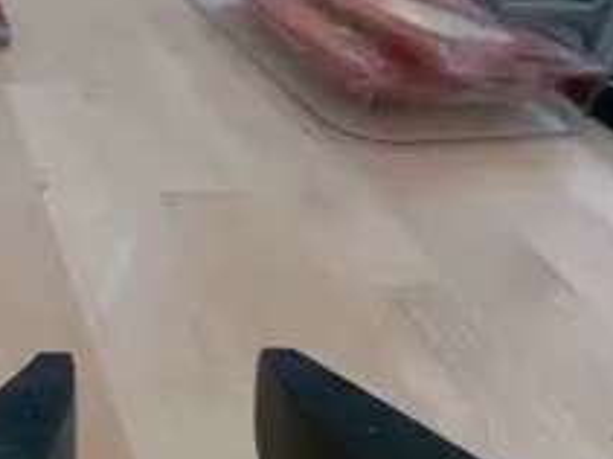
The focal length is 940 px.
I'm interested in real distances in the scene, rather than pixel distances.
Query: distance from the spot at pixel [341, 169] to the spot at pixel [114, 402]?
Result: About 18.1 centimeters.
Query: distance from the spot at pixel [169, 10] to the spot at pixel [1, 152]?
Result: About 20.1 centimeters.
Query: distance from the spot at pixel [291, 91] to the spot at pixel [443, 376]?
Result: About 20.0 centimeters.
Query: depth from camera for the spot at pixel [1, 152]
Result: About 35.7 centimeters.
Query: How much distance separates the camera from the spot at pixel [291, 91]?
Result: About 46.8 centimeters.
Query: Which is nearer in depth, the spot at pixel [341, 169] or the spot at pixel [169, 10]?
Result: The spot at pixel [341, 169].
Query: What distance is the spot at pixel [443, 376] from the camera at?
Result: About 31.0 centimeters.
